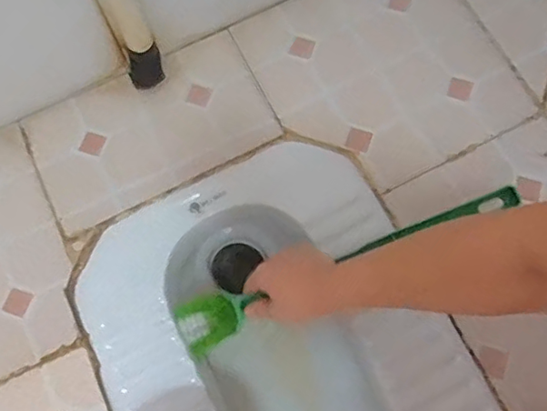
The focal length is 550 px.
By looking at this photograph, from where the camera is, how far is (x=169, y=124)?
2.341 ft

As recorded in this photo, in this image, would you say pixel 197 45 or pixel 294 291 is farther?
pixel 197 45

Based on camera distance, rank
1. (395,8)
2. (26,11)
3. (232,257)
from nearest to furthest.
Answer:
(26,11)
(395,8)
(232,257)

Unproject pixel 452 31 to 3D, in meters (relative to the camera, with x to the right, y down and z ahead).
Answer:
(0.239, -0.232, 0.734)

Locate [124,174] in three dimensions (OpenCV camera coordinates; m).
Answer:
(-0.188, -0.039, 0.694)

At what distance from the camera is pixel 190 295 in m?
0.784

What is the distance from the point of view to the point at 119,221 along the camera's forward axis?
0.676m

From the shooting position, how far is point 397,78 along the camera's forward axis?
714 millimetres

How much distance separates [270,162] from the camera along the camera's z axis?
2.286 ft

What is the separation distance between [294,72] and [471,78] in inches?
8.99

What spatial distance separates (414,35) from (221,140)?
294 millimetres

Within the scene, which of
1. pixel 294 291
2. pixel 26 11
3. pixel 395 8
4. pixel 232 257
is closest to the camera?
pixel 294 291

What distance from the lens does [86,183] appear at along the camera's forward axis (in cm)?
68.7

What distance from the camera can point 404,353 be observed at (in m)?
0.623

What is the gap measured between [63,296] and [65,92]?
276mm

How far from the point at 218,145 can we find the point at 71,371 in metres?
0.318

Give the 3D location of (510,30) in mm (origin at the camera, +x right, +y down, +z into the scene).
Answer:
(313, -231, 728)

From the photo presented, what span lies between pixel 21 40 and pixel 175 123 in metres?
0.216

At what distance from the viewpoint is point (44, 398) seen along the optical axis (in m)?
0.610

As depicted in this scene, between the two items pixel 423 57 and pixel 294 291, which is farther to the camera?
pixel 423 57

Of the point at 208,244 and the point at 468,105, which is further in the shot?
the point at 208,244

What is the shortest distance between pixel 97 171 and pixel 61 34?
18.3 cm

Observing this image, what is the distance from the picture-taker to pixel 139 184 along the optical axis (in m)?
0.691
